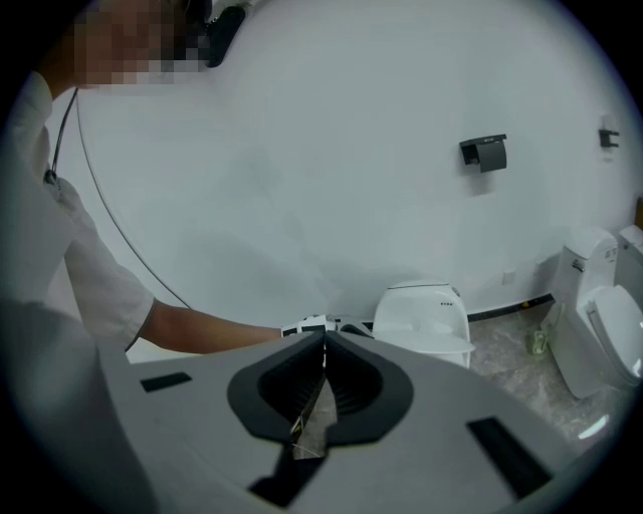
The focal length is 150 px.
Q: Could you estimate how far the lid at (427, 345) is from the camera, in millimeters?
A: 484
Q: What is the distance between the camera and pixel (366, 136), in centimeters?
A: 54.2
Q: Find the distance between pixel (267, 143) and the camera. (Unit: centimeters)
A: 70.1
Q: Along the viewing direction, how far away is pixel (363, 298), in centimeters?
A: 101.8
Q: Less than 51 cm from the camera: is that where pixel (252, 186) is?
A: no
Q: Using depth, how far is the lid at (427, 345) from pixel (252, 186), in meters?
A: 1.199
